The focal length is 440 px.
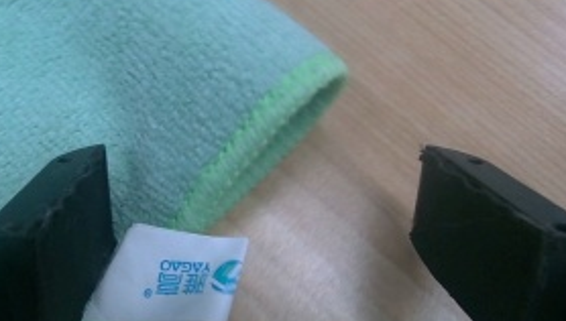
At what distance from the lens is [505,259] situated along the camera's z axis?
0.073 m

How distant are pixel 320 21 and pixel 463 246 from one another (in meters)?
0.082

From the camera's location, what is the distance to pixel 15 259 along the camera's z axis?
57 mm

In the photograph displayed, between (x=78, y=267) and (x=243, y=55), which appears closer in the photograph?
(x=78, y=267)

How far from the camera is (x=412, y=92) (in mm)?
131

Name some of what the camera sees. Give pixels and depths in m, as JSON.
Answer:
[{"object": "white label", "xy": [170, 293], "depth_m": 0.079}]

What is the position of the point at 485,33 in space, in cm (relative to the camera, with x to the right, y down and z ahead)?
(6.1, -3.9, 14.3)

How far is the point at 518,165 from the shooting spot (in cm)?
12.5

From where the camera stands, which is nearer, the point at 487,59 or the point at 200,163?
the point at 200,163

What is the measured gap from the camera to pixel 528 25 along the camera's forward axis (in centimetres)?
14.6

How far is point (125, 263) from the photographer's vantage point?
0.257 feet

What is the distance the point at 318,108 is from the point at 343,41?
0.095 ft

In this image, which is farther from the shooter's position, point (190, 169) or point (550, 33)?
point (550, 33)

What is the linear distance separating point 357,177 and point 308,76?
0.107 ft

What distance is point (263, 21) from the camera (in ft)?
0.343

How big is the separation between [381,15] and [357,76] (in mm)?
25

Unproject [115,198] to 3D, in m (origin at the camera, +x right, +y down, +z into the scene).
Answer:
(-0.035, 0.008, 0.088)

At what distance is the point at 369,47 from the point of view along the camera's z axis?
0.135 meters
